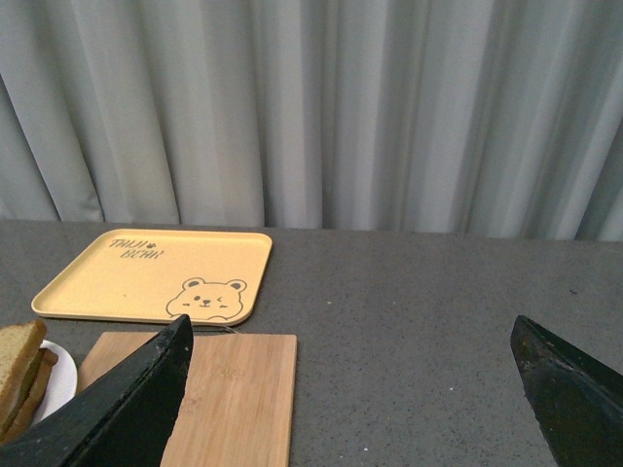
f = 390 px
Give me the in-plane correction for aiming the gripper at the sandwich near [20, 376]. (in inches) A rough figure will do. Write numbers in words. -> Eleven inches to the left; nine inches down
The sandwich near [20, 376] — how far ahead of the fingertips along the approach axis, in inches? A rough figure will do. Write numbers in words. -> Seven inches
